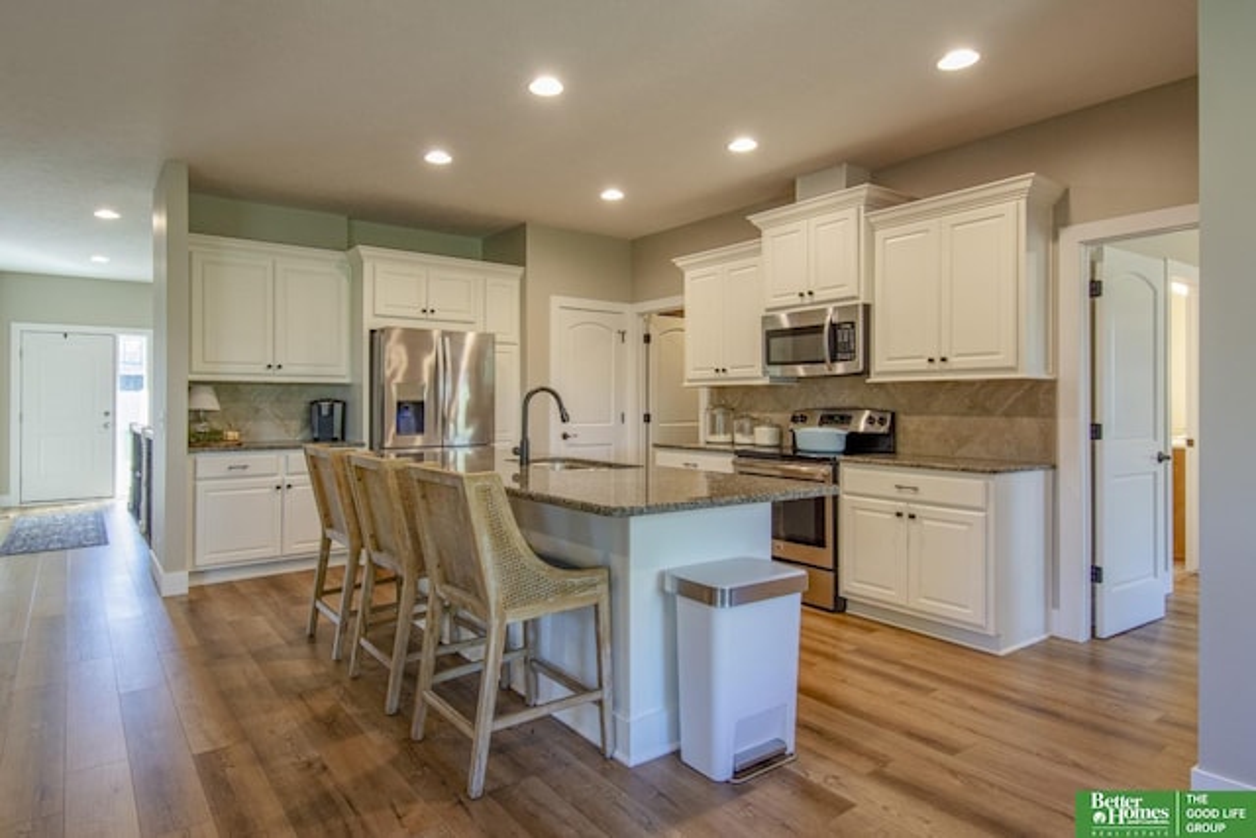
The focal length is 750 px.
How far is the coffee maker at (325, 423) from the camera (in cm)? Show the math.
Edge pixels: (327, 398), (327, 442)
Actual size: about 32.2 cm
Size in pixels = 442 - 398 = 44 px
Distance = focal length * actual size / size in pixels = 750 * 32.2 / 44 = 548.9 cm
